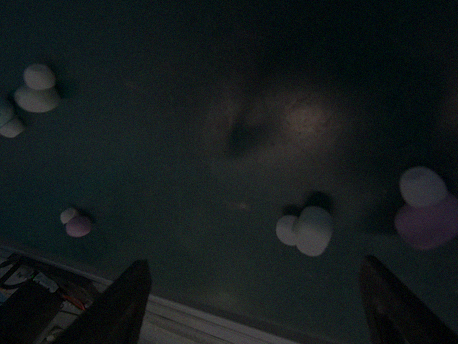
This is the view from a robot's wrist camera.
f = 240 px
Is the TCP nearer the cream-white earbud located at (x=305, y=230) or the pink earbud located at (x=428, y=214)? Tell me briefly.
The cream-white earbud, it's closer.
